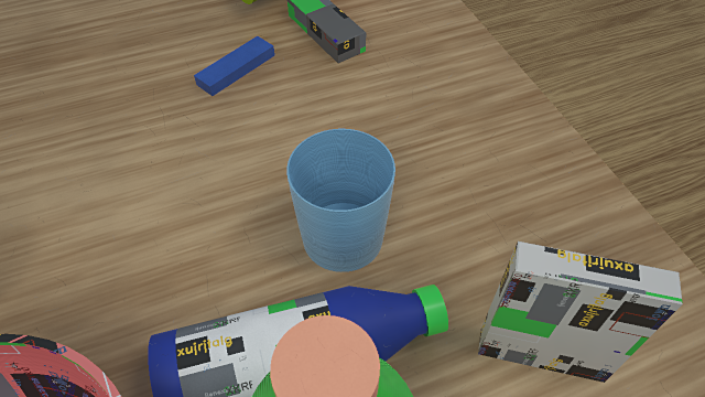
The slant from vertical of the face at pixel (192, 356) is 85 degrees.
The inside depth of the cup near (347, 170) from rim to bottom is 8 centimetres.
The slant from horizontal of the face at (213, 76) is 1 degree.
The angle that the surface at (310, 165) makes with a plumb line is 3 degrees.
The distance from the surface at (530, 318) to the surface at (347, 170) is 16 centimetres.
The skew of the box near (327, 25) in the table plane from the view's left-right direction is 55 degrees.
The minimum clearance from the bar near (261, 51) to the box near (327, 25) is 4 centimetres.
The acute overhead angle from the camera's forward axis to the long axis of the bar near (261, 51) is 42 degrees.
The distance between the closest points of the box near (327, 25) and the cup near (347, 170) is 16 centimetres.
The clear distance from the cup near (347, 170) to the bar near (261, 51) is 16 centimetres.
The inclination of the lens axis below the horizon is 53 degrees.
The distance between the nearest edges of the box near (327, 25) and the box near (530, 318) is 29 centimetres.
